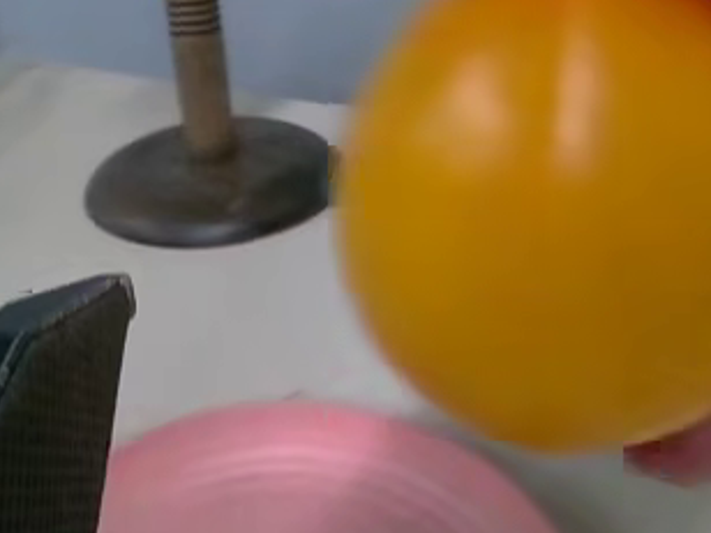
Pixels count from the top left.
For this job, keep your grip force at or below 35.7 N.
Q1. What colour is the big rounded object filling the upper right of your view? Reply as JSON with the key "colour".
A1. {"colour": "orange"}

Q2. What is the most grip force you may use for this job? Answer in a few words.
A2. 35.7 N

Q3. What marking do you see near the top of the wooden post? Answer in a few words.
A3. Dark horizontal rings

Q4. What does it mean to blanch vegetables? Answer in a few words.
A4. Boil briefly, then chill in ice water

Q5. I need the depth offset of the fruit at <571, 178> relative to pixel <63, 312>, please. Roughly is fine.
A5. 21 millimetres

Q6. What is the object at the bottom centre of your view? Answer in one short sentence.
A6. It is a round pink dish, such as a plate or bowl.

